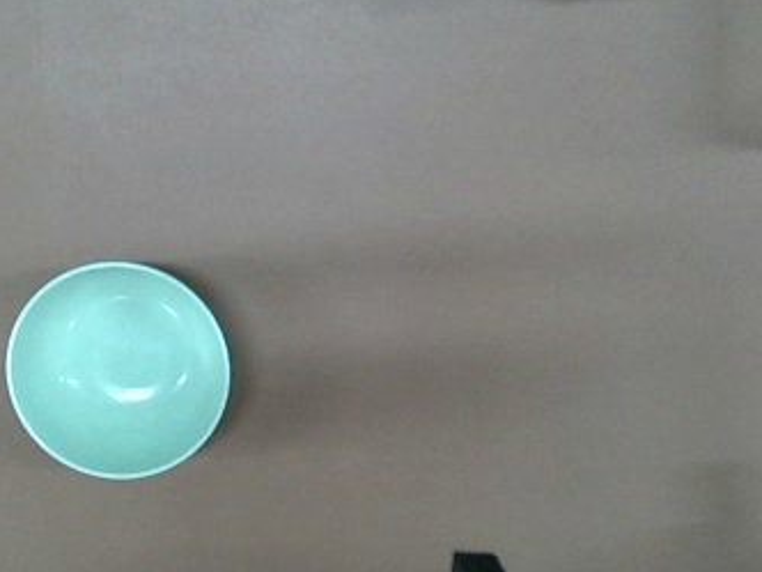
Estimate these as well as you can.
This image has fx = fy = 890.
Verify: width of the green bowl at (115, 373) > 31 cm?
=> no
